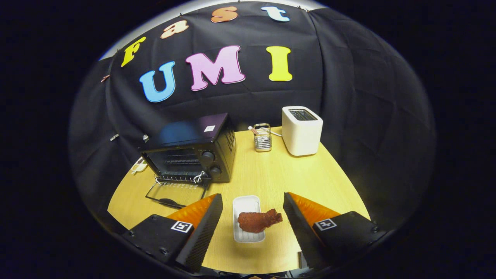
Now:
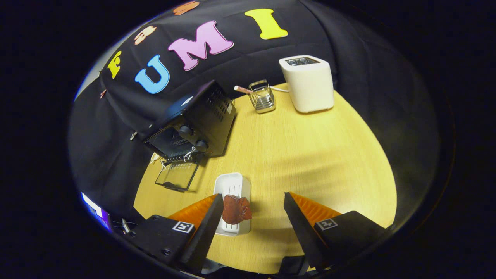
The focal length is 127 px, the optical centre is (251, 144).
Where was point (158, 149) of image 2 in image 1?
[153, 164]
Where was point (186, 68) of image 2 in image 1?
[193, 87]
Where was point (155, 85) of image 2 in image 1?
[156, 93]
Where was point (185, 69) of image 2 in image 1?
[192, 89]
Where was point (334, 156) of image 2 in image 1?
[317, 187]
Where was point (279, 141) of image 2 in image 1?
[277, 175]
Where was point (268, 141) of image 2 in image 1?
[268, 175]
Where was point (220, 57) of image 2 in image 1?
[228, 88]
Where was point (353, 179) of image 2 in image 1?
[332, 201]
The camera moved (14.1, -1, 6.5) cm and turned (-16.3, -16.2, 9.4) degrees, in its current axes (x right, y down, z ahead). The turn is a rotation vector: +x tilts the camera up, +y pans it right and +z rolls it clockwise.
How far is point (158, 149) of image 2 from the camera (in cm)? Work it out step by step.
In image 1: (153, 164)
Lens distortion: too large to triangulate
Depth by eye: about 43.8 cm
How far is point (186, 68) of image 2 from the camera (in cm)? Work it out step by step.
In image 1: (193, 87)
Lens distortion: too large to triangulate
Depth by eye: about 57.6 cm
